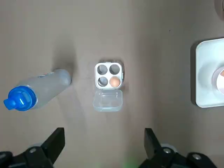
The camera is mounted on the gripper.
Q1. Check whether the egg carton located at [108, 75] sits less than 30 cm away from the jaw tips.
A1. No.

